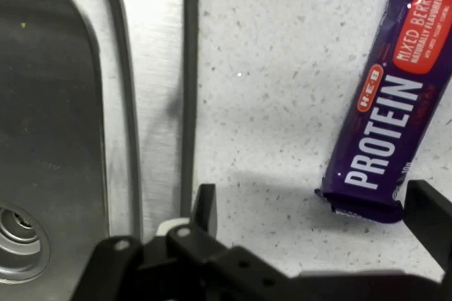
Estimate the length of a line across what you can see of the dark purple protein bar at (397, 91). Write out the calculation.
True size ≈ 3.7 cm
Edge pixels: (364, 78), (435, 107)
Size in pixels = √((435 − 364)² + (107 − 78)²) = 77 px
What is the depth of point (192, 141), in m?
0.19
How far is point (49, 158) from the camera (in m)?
0.34
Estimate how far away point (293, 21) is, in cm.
16.3
